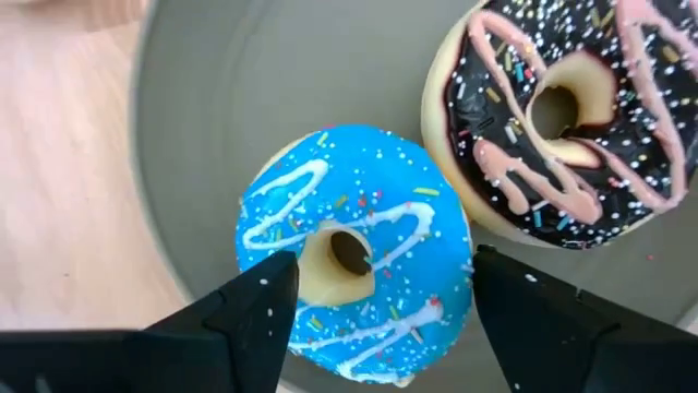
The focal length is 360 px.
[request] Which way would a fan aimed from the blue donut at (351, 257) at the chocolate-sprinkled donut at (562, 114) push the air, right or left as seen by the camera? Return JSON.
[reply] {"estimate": "right"}
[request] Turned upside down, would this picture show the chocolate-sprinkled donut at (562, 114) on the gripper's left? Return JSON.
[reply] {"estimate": "yes"}
